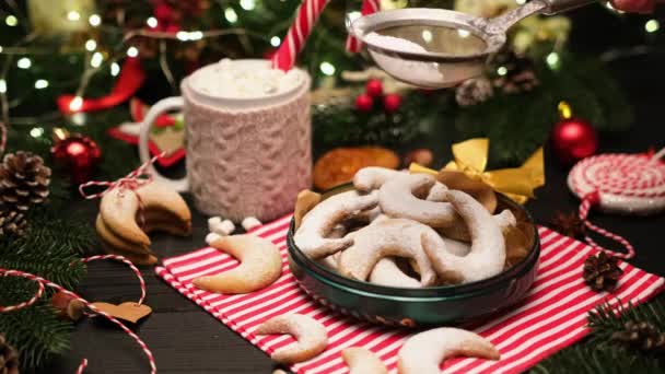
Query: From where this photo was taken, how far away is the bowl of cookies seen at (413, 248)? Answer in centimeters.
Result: ~92.8 centimeters
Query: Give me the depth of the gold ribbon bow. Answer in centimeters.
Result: ~106.8 centimeters
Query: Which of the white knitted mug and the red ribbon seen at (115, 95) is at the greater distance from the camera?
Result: the red ribbon
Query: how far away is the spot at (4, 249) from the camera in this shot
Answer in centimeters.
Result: ~99.5 centimeters
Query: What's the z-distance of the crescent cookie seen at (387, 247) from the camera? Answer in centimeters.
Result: ~93.2 centimeters
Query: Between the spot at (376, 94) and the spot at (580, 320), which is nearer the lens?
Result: the spot at (580, 320)
